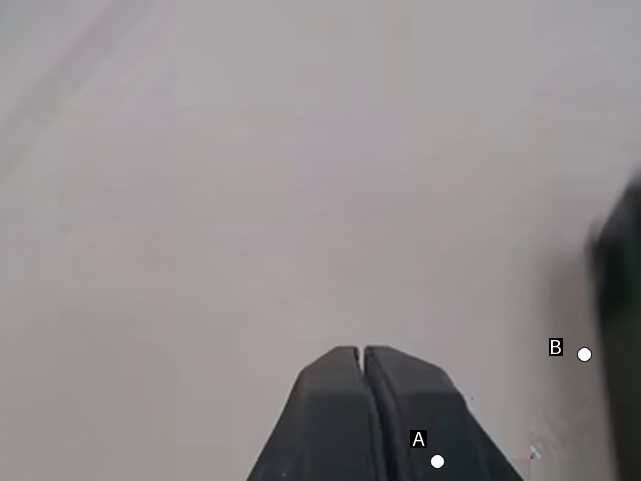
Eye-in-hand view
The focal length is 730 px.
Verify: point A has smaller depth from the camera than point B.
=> Yes.
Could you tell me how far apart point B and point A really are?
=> Approx. 13.2 cm.
